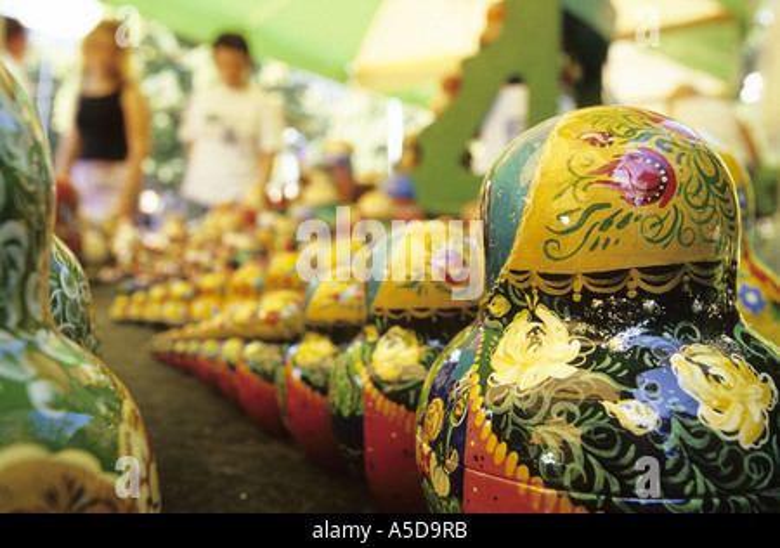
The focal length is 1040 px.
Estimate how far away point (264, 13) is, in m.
5.418
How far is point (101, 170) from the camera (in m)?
4.651
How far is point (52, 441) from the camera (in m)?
1.049
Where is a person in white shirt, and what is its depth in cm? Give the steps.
Location: (229, 132)
Edge pixels: (221, 203), (240, 35)
Apparent size = sqrt((240 - 221)^2 + (203 - 35)^2) = 169 px
Real size ≈ 78.1 cm
Depth = focal length * real size / apparent size = 1040 * 78.1 / 169 = 480.6 cm
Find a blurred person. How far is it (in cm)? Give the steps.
Location: (106, 132)
Edge pixels: (104, 222), (108, 21)
Apparent size = sqrt((108 - 104)^2 + (222 - 21)^2) = 201 px
Real size ≈ 87.9 cm
Depth = focal length * real size / apparent size = 1040 * 87.9 / 201 = 454.8 cm
